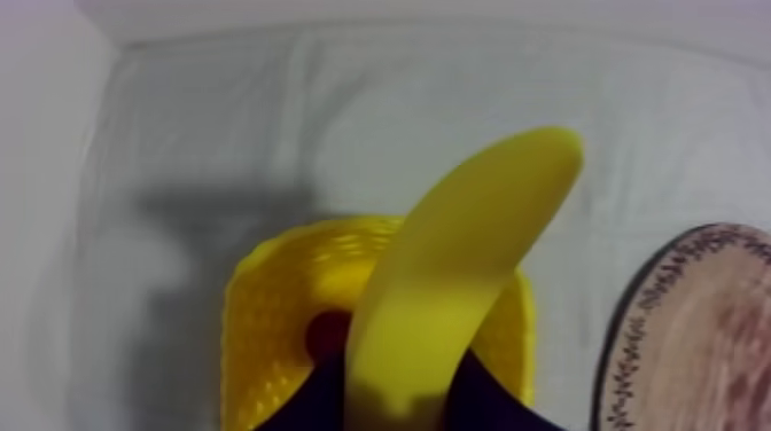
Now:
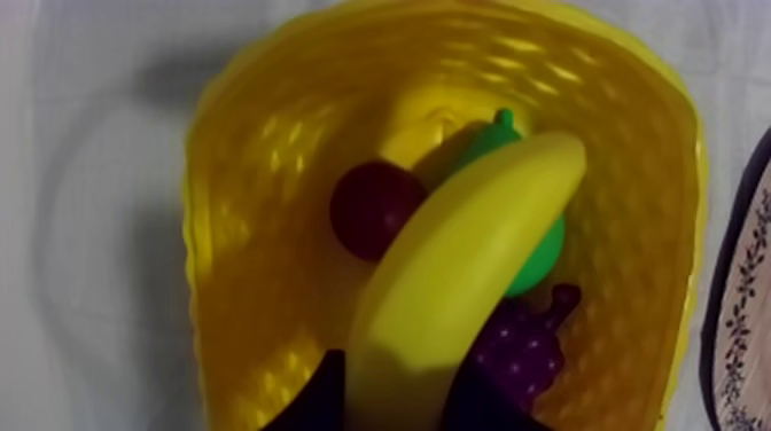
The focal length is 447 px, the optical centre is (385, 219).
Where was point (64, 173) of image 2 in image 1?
[110, 285]
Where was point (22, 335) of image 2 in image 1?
[51, 402]
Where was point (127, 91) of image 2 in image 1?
[171, 235]
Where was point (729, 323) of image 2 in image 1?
[605, 417]
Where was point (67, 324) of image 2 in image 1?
[91, 401]
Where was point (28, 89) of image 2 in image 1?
[82, 212]
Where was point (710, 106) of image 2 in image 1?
[582, 265]
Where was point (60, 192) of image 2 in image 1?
[103, 298]
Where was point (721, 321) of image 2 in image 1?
[598, 416]
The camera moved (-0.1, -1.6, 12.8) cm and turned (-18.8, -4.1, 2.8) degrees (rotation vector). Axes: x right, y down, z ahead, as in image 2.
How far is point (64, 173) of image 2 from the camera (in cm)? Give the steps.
Match in image 1: (110, 285)
Lens distortion: too large to triangulate
Estimated depth ≈ 27.9 cm
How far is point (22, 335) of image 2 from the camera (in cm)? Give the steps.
Match in image 1: (51, 402)
Lens distortion: too large to triangulate
Estimated depth ≈ 28.2 cm
